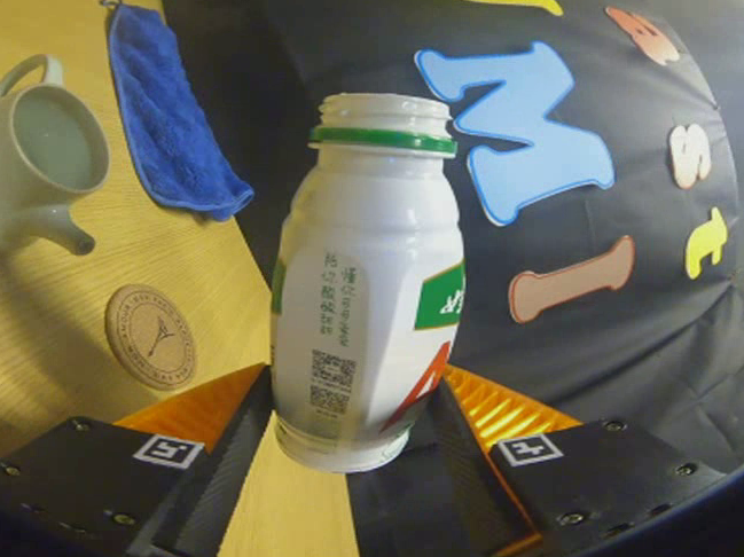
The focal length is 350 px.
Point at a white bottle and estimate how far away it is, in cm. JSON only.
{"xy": [372, 260], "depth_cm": 8.6}
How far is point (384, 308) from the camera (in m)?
0.089
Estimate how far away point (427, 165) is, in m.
0.089
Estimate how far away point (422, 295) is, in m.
0.091
